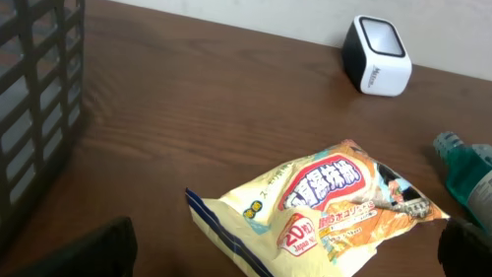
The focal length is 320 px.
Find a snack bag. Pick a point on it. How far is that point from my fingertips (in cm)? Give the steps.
Where the fingertips would meet: pixel (282, 235), depth ~ 9.5 cm
Snack bag: pixel (293, 243), depth ~ 22.7 cm
Forward = object depth - fingertip depth = 22.7 - 9.5 = 13.2 cm
Right of the fingertips ~ 0.7 cm
Down from the fingertips ~ 5.3 cm
Total distance = sqrt(forward**2 + right**2 + down**2) = sqrt(13.2**2 + 0.7**2 + 5.3**2) = 14.2 cm
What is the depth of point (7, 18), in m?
0.15
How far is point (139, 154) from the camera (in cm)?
30.3
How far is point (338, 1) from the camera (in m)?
0.58
